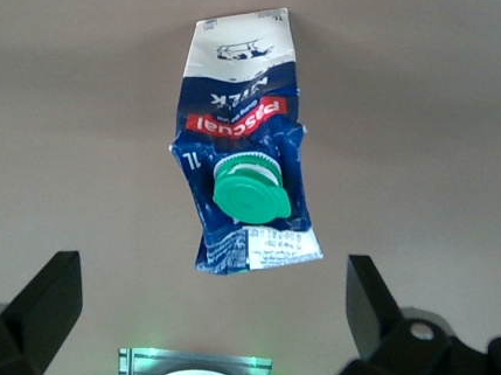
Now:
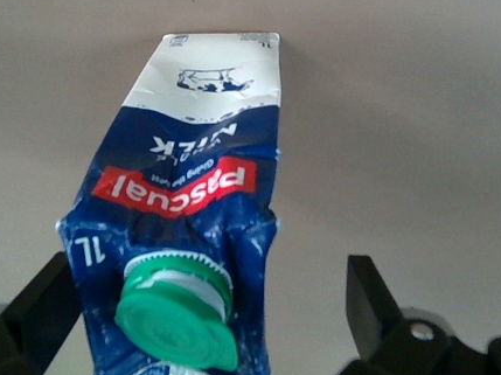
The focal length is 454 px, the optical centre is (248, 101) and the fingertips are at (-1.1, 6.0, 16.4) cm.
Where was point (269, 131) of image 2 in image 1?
[290, 78]
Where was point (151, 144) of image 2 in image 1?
[210, 99]
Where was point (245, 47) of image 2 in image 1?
[262, 22]
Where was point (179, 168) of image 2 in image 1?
[233, 111]
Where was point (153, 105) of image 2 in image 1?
[205, 73]
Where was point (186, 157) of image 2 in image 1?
[236, 103]
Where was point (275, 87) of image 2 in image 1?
[290, 48]
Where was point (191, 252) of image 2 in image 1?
[254, 152]
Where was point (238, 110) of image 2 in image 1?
[266, 68]
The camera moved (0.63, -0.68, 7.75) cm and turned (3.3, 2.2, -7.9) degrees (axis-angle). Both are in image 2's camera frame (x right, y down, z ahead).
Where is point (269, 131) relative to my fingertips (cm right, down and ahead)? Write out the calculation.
Match in image 1: (290, 78)
Lens distortion: small
With the camera's turn undone = (290, 78) rotated by (-3.3, -2.2, 7.9) degrees = (273, 109)
Parallax in y = 109 - 131 = -22 px
Pixels from centre = 109 - 101 = 8 px
Depth = (focal length · move down - pixels from centre · move ahead) / parallax = (454 · (-0.68) - 8 · 7.75) / (-22) = (-308.72 - 62) / (-22) = -370.72 / (-22) = 16.9 cm
Right of the camera = (x - centre x) · depth / focal length = (269 - 248) · 16.9 / 454 = 0.8 cm
Down from the camera = (y - centre y) · depth / focal length = (131 - 101) · 16.9 / 454 = 1.1 cm
From the fingertips = (right, down, depth) - fingertips = (0.8, 1.1, 16.9) - (-1.1, 6.0, 16.4) = (1.9, -4.9, 0.5) cm
Would closing now pinch that exact spot? no
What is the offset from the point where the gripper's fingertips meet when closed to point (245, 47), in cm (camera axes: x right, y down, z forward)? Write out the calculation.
Match in image 1: (262, 22)
Lens distortion: small
With the camera's turn undone = (262, 22) rotated by (-3.3, -2.2, 7.9) degrees = (253, 50)
Parallax in x = 253 - 245 = 8 px, too small to triangulate
Depth ≈ 25.8 cm
Right of the camera = (x - centre x) · depth / focal length = (245 - 248) · 25.8 / 454 = -0.2 cm
Down from the camera = (y - centre y) · depth / focal length = (47 - 101) · 25.8 / 454 = -3.1 cm
From the fingertips = (right, down, depth) - fingertips = (-0.2, -3.1, 25.8) - (-1.1, 6.0, 16.4) = (0.9, -9.1, 9.4) cm
Would closing now pinch that exact spot? no
